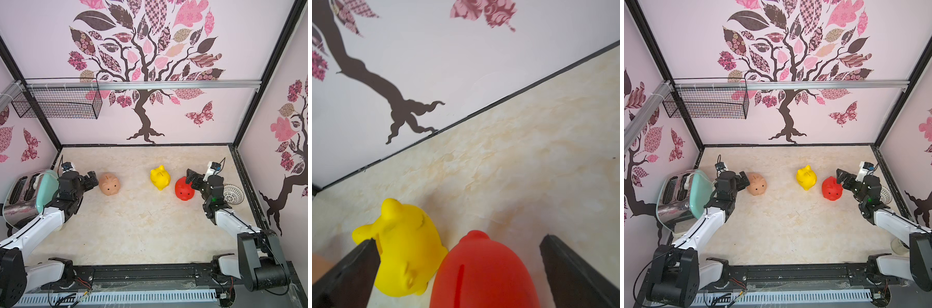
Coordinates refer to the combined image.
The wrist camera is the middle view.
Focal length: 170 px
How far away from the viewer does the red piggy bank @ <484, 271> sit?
148 mm

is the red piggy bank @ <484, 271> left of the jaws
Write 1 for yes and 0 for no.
0

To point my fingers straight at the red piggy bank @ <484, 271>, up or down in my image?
Down

